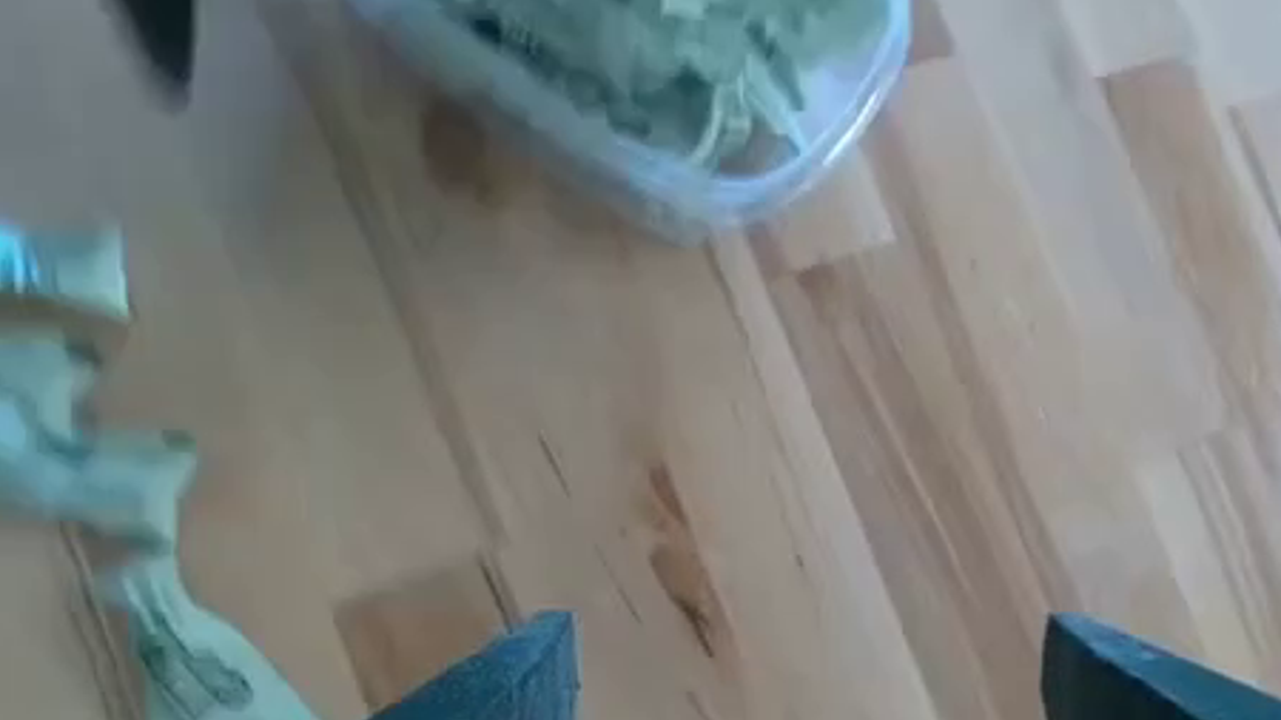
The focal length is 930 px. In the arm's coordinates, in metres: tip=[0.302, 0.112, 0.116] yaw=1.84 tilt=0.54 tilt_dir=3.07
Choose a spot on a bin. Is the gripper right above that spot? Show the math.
Bin: at (661, 78)
Going straight down, the gripper lands at: (673, 636)
Gap right in the image: about -0.009 m
Gap up in the image: about 0.137 m
Image right, in the arm's axes = (cos(yaw), sin(yaw)) = (cos(1.84), sin(1.84)) = (-0.266, 0.964)
Image up, in the arm's axes = (-sin(yaw), cos(yaw)) = (-0.964, -0.266)
Move = gap right * image right + gap up * image up = -0.009 * (-0.266, 0.964) + 0.137 * (-0.964, -0.266) = (-0.130, -0.045) m
Goal = tip + move = (0.302, 0.112) + (-0.130, -0.045) = (0.172, 0.067) m
Distance to move = sqrt((-0.130)^2 + (-0.045)^2) = 0.138 m
Lined up (within 0.02 m)? 0.138 >= 0.02, so no
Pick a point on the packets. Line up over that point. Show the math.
Packets: at (12, 399)
Going straight down, the gripper lands at: (673, 636)
Gap right in the image: about -0.149 m
Gap up in the image: about 0.050 m
Image right, in the arm's axes = (cos(yaw), sin(yaw)) = (cos(1.84), sin(1.84)) = (-0.266, 0.964)
Image up, in the arm's axes = (-sin(yaw), cos(yaw)) = (-0.964, -0.266)
Move = gap right * image right + gap up * image up = -0.149 * (-0.266, 0.964) + 0.050 * (-0.964, -0.266) = (-0.009, -0.157) m
Goal = tip + move = (0.302, 0.112) + (-0.009, -0.157) = (0.293, -0.045) m
Distance to move = sqrt((-0.009)^2 + (-0.157)^2) = 0.157 m
Lined up before moving (within 0.02 m)? 0.157 >= 0.02, so no
